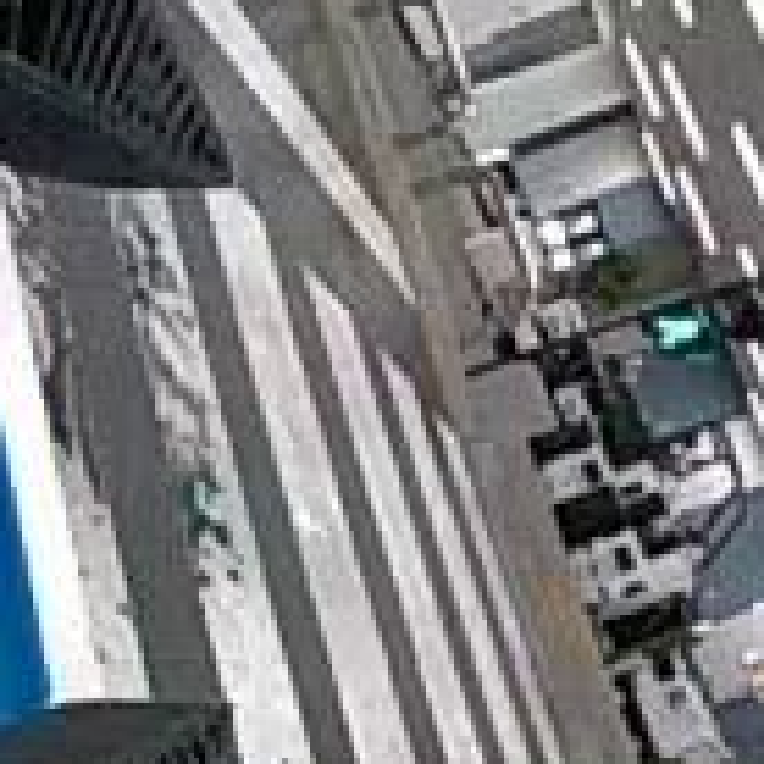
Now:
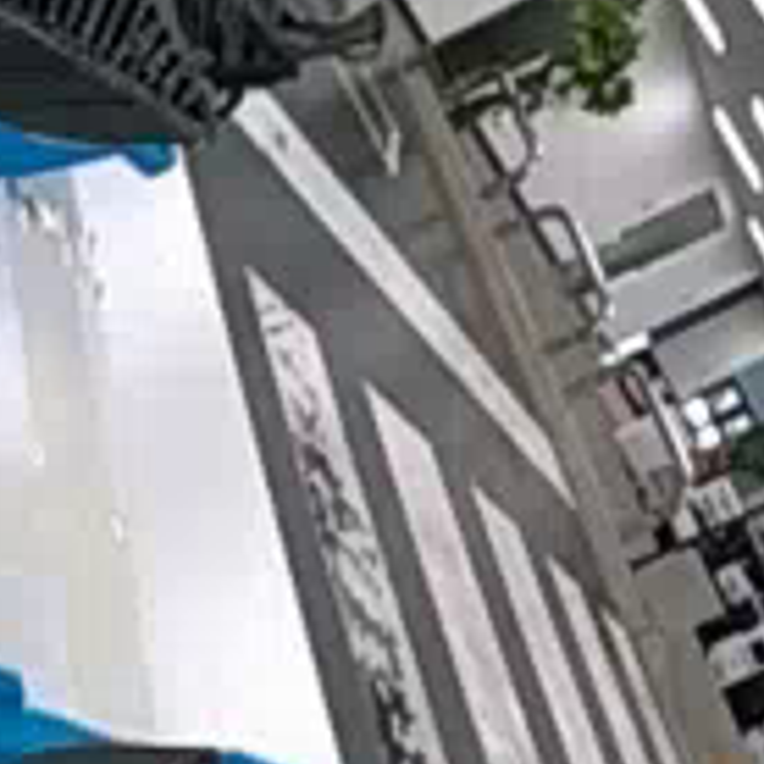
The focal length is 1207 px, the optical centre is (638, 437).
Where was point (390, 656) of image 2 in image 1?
[199, 423]
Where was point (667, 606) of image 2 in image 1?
[500, 417]
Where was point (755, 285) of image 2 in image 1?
[625, 107]
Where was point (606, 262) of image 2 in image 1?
[472, 65]
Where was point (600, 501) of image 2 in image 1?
[441, 303]
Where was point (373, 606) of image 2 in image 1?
[184, 370]
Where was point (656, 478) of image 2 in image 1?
[502, 292]
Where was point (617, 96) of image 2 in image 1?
out of view
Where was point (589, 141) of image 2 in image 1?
out of view
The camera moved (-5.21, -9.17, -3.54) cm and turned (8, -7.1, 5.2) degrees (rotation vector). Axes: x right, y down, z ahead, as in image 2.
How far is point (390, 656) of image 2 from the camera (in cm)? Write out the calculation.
Match in image 1: (199, 423)
Lens distortion: small
Corrected for the turn = (199, 423) rotated by (-8, 7.1, -5.2) degrees = (366, 622)
Shift in y = 622 - 656 = -34 px
Pixels from centre = 622 - 437 = 185 px
Depth = (focal length * move down - pixels from centre * move ahead) / shift = (1207 * (-9.17) - 185 * (-3.54)) / (-34) = (-11068.19 - (-654.9)) / (-34) = -10413.29 / (-34) = 306.3 cm
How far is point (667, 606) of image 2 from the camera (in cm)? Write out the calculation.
Match in image 1: (500, 417)
Lens distortion: small
Corrected for the turn = (500, 417) rotated by (-8, 7.1, -5.2) degrees = (656, 592)
Shift in y = 592 - 606 = -14 px
Pixels from centre = 592 - 437 = 155 px
Depth = (focal length * move down - pixels from centre * move ahead) / shift = (1207 * (-9.17) - 155 * (-3.54)) / (-14) = (-11068.19 - (-548.7)) / (-14) = -10519.49 / (-14) = 751.4 cm
